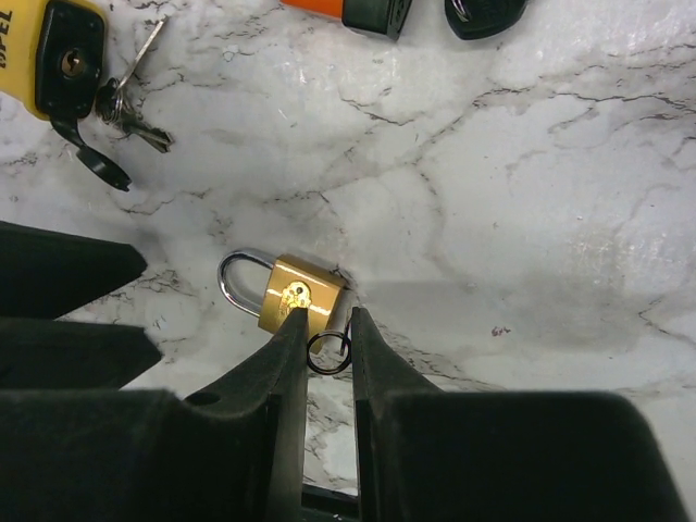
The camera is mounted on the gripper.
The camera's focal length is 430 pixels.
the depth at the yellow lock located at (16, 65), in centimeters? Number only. 16.5
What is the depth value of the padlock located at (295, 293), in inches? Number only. 7.2
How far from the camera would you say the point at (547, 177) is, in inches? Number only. 6.0
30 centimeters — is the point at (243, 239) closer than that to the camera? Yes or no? Yes
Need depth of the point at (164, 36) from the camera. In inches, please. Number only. 6.9
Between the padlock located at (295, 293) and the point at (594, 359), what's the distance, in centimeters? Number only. 12.3
